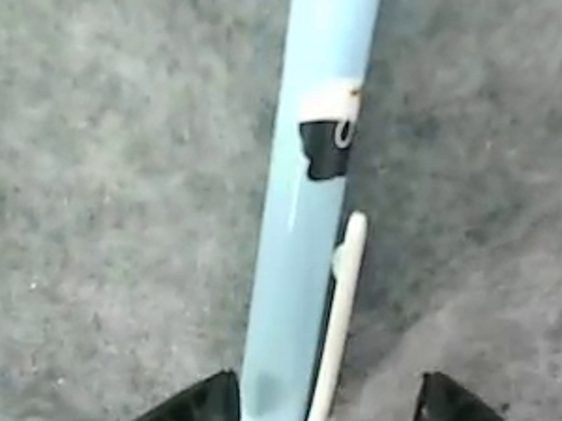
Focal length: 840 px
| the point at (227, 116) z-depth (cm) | 12.2 |
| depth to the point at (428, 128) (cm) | 12.1 |
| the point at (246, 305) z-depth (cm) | 13.1 |
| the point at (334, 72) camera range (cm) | 11.1 |
